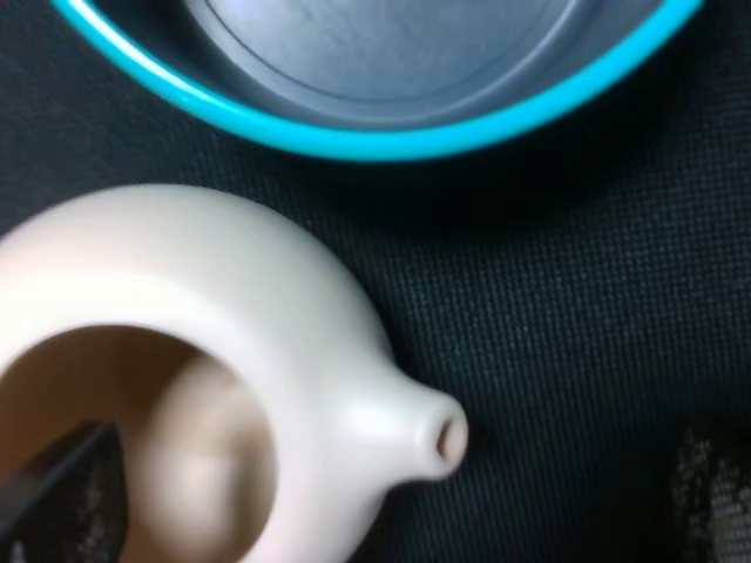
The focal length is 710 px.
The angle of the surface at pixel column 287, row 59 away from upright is 88°.
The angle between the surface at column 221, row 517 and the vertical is 33°.
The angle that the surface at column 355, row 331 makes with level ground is 64°.
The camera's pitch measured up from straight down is 10°.
